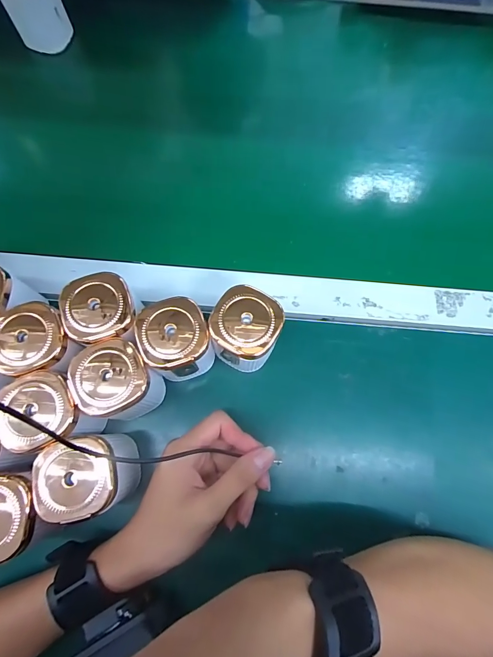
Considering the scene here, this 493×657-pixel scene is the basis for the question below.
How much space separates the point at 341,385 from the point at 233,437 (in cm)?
12.2

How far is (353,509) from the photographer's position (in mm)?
309

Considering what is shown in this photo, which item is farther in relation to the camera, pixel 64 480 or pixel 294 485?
pixel 294 485

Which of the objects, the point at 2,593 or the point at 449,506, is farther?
the point at 449,506

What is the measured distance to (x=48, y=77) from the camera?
559 mm

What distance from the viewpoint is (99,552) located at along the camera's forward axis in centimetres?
25.0

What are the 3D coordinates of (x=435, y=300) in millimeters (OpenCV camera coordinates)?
(187, -28, 354)

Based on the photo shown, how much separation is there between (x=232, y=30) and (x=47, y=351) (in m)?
0.58

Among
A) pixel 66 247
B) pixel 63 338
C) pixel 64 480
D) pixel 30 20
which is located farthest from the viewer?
pixel 66 247

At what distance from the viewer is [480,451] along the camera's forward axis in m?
0.32

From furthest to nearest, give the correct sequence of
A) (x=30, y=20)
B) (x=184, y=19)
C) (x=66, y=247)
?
(x=66, y=247), (x=184, y=19), (x=30, y=20)

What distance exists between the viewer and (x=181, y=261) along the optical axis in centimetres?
102.8

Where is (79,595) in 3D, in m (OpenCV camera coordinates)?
(-0.112, 0.179, 0.239)

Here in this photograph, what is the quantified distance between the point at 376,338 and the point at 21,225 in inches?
35.05

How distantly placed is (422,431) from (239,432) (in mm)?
175

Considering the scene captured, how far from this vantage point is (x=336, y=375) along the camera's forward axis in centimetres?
34.2

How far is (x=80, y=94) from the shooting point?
604 mm

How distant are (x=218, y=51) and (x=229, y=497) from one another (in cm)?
66.8

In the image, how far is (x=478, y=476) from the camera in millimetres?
314

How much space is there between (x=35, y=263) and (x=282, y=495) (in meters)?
0.34

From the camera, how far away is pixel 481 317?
0.35 metres

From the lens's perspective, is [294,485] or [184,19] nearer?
[294,485]

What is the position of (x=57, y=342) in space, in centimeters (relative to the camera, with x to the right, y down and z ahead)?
(-14.5, 1.1, 27.3)
